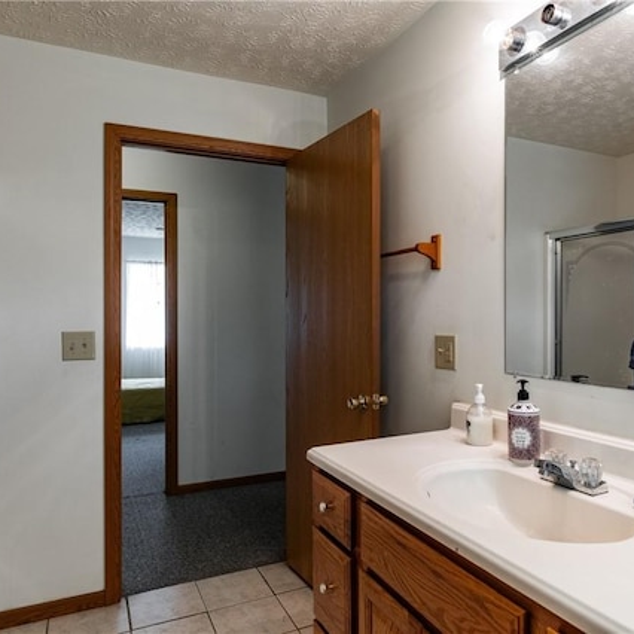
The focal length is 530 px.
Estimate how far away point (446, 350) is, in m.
1.810
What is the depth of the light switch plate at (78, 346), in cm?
217.4
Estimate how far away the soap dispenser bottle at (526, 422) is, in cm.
129.4
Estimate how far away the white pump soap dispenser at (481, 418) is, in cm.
147.0
